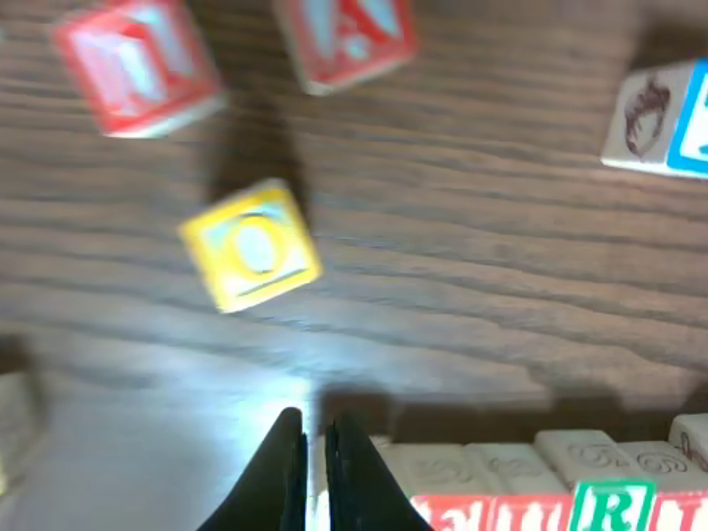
If the two vertical halves of the frame changed places, would the yellow cube @ 245,238 be found to the left of the centre line?
Answer: no
Which half of the photo should I crop off to remove the yellow cube @ 245,238, right or left?
Answer: left
